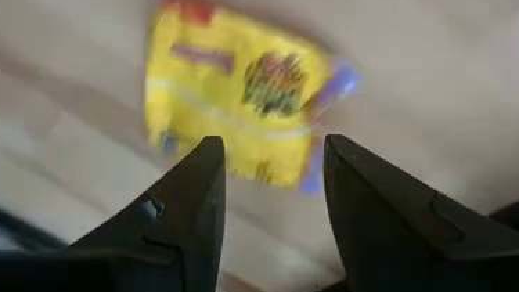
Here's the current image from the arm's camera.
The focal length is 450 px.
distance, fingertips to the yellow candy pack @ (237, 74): 6.3 cm
